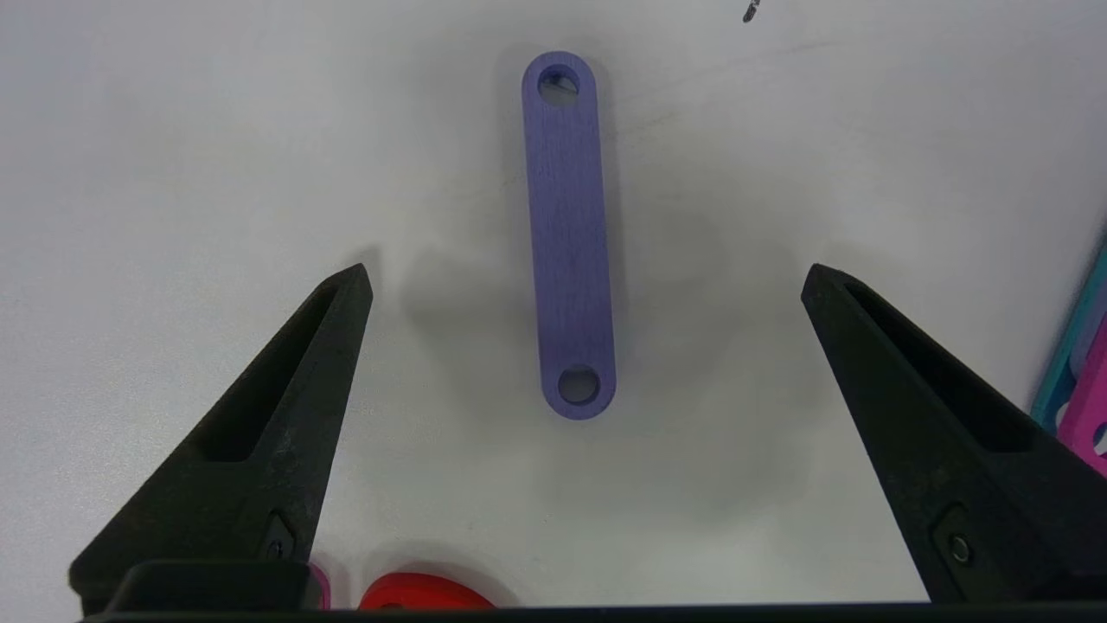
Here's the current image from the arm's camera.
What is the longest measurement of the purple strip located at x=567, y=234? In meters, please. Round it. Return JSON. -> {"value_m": 0.09}
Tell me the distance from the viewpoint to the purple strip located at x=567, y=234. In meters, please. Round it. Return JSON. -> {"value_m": 0.13}
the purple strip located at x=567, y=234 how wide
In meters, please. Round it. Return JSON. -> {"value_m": 0.02}
